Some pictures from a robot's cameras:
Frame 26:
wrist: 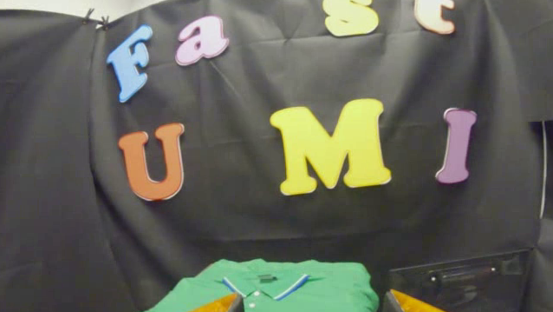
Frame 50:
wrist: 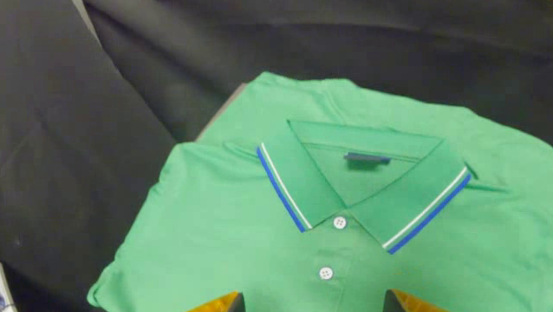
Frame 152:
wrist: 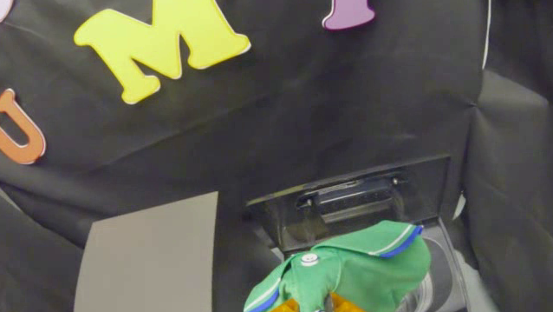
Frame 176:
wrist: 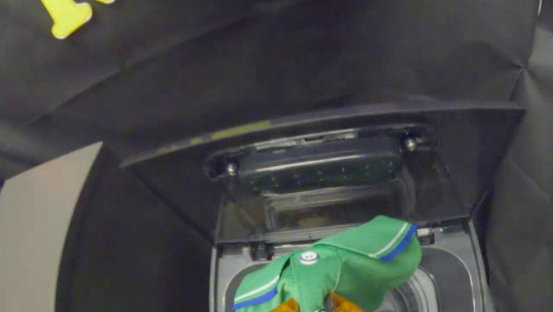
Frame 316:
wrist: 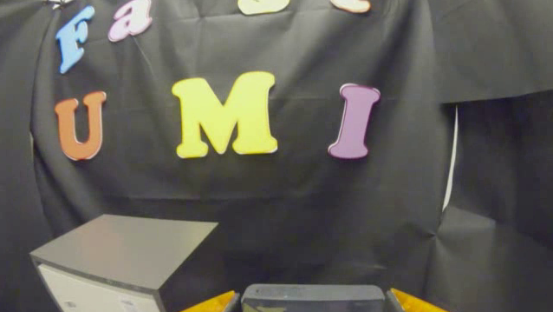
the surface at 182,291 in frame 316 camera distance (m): 0.407
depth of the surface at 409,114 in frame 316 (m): 0.871
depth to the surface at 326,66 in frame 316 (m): 0.878
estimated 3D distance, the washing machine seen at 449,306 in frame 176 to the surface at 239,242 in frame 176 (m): 0.304
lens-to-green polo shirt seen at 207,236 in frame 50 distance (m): 0.202
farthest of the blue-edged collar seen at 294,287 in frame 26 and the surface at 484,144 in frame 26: surface at 484,144 in frame 26
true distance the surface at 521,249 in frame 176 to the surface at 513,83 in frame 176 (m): 0.486
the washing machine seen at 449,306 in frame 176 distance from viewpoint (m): 0.238
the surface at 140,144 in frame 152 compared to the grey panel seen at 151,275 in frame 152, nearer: grey panel seen at 151,275 in frame 152
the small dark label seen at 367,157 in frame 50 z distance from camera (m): 0.198
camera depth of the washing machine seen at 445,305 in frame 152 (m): 0.398
